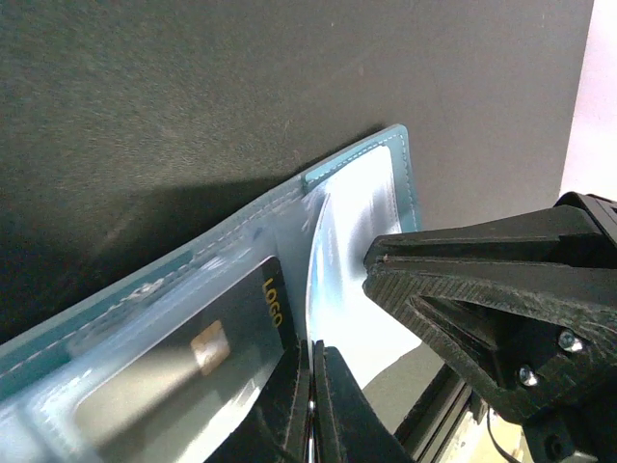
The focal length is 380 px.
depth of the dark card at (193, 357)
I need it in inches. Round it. 3 in
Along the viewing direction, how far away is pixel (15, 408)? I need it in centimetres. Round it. 6 cm
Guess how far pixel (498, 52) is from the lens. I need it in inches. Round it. 9 in
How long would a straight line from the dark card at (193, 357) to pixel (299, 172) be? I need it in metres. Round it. 0.06 m
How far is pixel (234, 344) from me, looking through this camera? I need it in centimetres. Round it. 9 cm
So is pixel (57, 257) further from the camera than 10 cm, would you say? no
